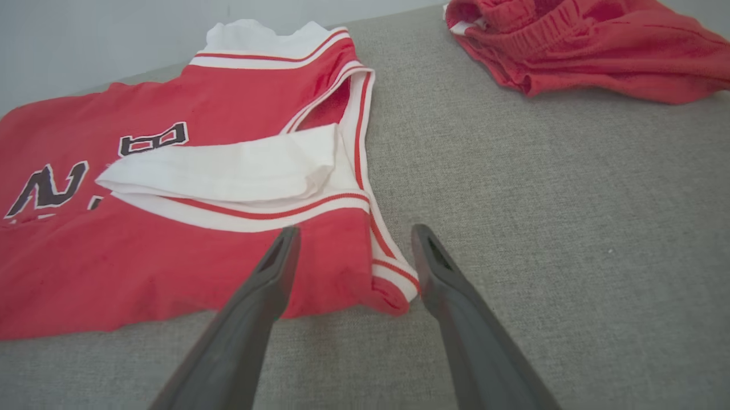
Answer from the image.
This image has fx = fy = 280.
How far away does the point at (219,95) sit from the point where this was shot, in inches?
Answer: Approximately 8.8 in.
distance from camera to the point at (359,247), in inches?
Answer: Approximately 5.0 in.
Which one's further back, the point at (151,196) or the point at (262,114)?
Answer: The point at (262,114).
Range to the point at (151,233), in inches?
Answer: Approximately 6.2 in.
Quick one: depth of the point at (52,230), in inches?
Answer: Approximately 6.5 in.
